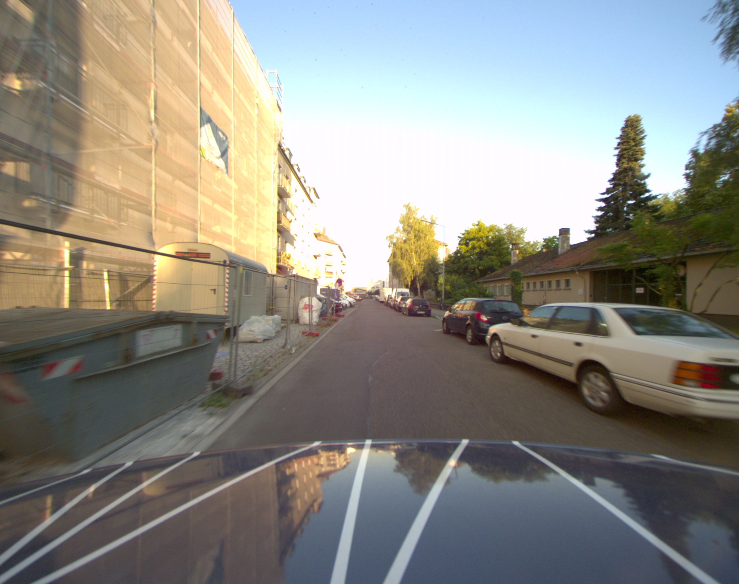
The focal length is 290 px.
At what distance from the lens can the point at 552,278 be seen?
23539 mm

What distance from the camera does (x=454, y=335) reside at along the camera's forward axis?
11.6 meters

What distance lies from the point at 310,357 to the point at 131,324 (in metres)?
4.47

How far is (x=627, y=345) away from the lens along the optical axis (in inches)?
132

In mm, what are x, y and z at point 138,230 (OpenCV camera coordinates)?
(-8613, -2281, 10676)

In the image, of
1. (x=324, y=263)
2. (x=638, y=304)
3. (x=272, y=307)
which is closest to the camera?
(x=272, y=307)

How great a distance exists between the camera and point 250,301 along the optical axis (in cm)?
1020

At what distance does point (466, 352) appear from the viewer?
8114 millimetres

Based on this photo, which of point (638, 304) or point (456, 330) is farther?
point (638, 304)

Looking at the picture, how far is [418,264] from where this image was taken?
4502 centimetres

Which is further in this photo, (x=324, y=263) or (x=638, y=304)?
(x=324, y=263)

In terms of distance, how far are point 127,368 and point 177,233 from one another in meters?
12.0

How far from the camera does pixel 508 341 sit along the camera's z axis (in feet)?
18.9

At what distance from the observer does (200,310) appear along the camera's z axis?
27.0ft

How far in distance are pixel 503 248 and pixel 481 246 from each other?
13.7 ft

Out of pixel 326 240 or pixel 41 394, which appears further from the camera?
pixel 326 240

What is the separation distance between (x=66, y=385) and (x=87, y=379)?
0.92 ft

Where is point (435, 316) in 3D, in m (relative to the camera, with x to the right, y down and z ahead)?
(4.77, 1.79, 20.54)

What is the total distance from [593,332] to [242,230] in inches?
788

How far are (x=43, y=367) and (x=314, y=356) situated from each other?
584cm

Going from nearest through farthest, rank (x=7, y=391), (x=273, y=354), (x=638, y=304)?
1. (x=7, y=391)
2. (x=273, y=354)
3. (x=638, y=304)

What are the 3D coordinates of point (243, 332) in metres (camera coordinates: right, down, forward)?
(-3.99, 1.27, 9.00)

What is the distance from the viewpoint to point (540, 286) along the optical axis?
83.2 ft
